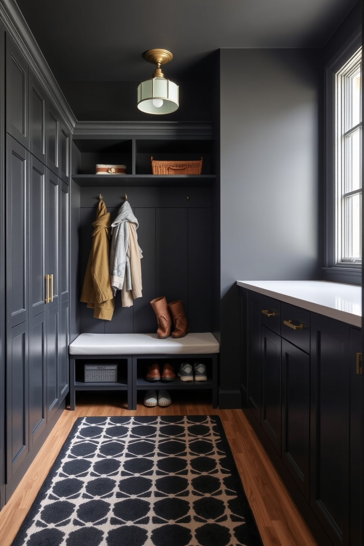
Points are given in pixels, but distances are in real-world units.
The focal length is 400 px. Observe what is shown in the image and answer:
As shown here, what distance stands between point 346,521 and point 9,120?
1.95m

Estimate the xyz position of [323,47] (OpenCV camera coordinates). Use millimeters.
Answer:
(994, -1589, 2840)

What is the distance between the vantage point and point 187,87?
10.8 feet

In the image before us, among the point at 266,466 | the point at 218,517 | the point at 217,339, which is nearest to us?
the point at 218,517

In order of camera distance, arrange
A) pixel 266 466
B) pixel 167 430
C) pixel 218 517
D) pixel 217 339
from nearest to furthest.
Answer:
pixel 218 517, pixel 266 466, pixel 167 430, pixel 217 339

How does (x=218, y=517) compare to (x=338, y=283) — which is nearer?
(x=218, y=517)

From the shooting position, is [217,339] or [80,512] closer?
[80,512]

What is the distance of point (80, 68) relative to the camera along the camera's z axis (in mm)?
3076

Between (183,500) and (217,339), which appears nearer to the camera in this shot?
(183,500)

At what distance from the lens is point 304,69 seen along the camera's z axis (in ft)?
9.39

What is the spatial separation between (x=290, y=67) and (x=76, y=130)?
163 cm

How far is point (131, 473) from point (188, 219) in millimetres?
2023

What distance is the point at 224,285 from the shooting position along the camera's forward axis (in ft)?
9.46

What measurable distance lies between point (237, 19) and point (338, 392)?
7.60 feet

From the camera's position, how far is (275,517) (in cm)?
164

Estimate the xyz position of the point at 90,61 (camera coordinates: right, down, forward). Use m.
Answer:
(-0.67, -1.56, 2.97)

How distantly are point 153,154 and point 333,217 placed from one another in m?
1.58

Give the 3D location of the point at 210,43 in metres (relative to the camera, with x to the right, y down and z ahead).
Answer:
(0.20, -1.57, 2.75)

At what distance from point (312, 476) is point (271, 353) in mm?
675

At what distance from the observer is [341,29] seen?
2.56 m

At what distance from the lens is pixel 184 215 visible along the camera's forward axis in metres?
3.38

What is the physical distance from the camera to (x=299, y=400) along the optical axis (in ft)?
5.28

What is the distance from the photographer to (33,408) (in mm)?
2113
